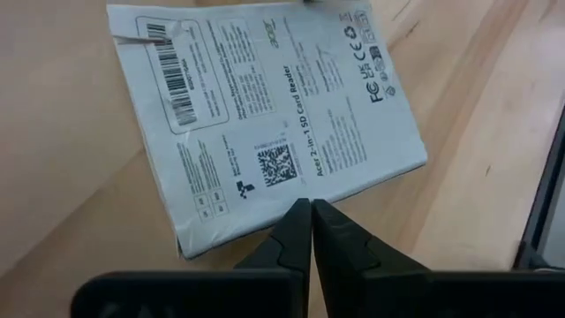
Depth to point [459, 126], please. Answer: It's roughly 6.8in from the lens.
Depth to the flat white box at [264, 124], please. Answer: It's roughly 4.4in from the lens.
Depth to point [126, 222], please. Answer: It's roughly 3.9in from the lens.
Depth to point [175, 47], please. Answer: It's roughly 4.2in from the lens.
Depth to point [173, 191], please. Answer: It's roughly 4.0in from the lens.
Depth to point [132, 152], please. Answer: It's roughly 4.1in from the lens.
